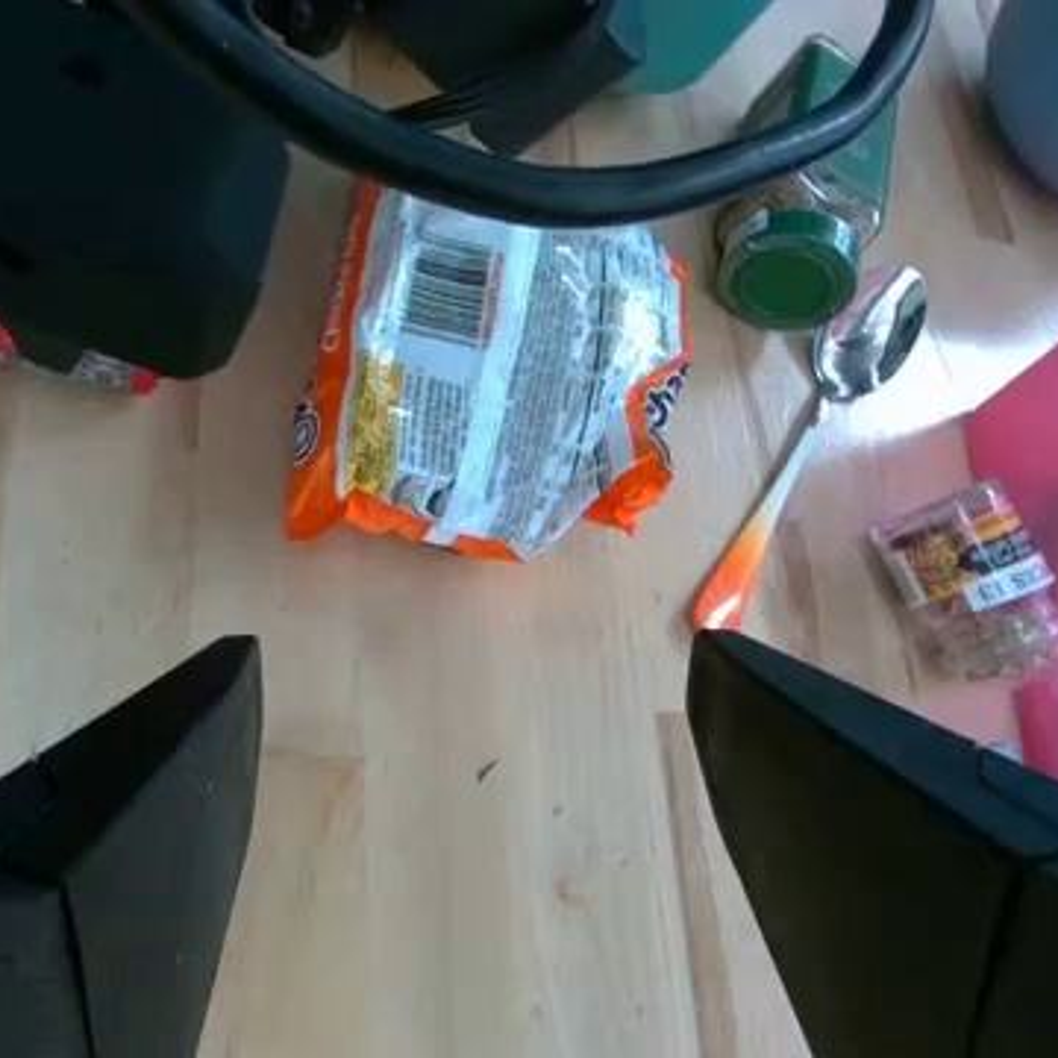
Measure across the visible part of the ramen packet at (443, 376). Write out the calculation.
Real size ≈ 10.2 cm
Endpoints: (317, 359), (670, 407)
Size in the image = √((670 - 317)² + (407 - 359)²) = 356 px
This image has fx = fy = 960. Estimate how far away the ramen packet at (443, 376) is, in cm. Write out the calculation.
Depth = focal length × real size / size in the image = 960 × 10.2 / 356 = 27.5 cm
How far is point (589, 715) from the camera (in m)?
0.266
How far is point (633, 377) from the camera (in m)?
0.262
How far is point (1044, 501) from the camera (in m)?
0.324
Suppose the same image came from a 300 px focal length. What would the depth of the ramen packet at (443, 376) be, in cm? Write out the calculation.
Depth = focal length × real size / size in the image = 300 × 10.2 / 356 = 8.6 cm
